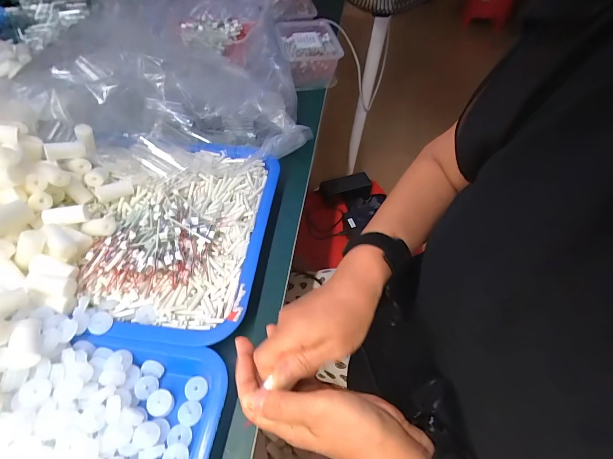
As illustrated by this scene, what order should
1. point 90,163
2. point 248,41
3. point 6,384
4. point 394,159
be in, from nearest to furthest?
1. point 6,384
2. point 90,163
3. point 248,41
4. point 394,159

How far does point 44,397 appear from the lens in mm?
268

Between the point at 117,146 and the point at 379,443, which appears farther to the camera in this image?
the point at 117,146

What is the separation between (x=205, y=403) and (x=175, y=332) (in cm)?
7.4

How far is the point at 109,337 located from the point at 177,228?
0.129 m

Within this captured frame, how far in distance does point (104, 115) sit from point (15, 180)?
5.83 inches

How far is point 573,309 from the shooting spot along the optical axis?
0.231m

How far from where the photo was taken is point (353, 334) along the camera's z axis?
260mm

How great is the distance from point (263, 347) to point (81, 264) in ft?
0.790

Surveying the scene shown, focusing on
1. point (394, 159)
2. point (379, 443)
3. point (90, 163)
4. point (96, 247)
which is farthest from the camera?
point (394, 159)

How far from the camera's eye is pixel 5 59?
1.806 ft

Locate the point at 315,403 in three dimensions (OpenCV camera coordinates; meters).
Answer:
(0.007, 0.126, 0.229)

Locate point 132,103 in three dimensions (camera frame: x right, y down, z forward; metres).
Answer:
(-0.237, -0.172, 0.430)

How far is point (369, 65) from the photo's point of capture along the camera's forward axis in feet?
2.997

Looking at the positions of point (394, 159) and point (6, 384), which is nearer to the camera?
point (6, 384)

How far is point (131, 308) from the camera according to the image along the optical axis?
328 mm

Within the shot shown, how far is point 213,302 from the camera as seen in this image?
0.358 meters

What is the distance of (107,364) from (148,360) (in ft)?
0.114

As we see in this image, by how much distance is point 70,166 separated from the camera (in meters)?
0.405

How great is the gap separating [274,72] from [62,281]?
43.1 centimetres

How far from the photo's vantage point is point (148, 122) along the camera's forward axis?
0.456 metres

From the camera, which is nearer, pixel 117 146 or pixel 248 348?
pixel 248 348

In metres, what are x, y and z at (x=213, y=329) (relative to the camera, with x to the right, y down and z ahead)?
(-0.096, 0.103, 0.324)
